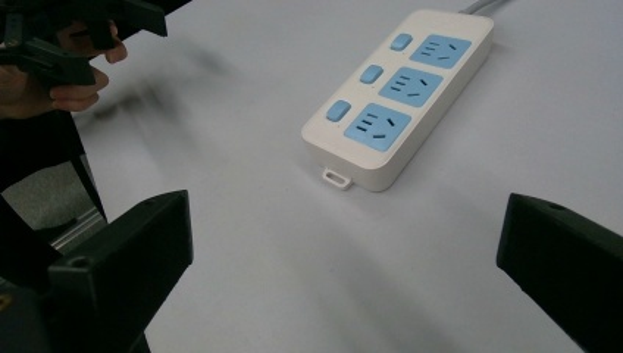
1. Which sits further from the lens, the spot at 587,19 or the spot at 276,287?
the spot at 587,19
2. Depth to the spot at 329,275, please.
7.7 inches
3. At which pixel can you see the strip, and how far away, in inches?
400,94, 8.8 inches
